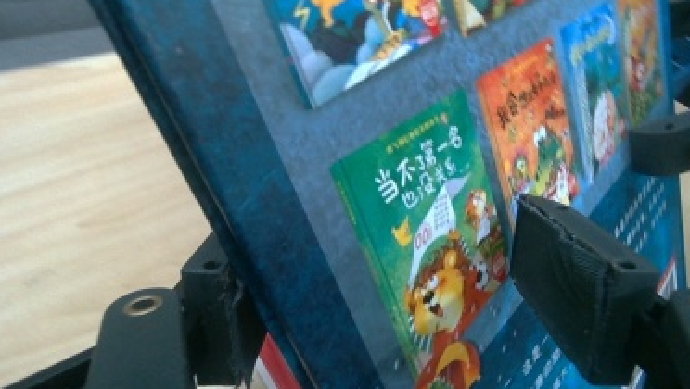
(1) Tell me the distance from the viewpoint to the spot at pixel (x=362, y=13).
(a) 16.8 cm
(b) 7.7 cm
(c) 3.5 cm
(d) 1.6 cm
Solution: (b)
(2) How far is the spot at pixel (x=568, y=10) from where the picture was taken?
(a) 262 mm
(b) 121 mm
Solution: (b)
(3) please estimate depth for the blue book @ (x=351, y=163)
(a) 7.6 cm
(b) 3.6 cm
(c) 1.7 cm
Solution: (a)
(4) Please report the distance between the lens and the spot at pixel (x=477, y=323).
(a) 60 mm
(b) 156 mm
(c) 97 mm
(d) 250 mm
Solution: (c)
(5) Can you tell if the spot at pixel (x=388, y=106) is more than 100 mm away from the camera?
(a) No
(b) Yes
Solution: (a)
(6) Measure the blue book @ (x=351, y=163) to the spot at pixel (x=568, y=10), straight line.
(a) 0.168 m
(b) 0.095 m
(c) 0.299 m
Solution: (b)
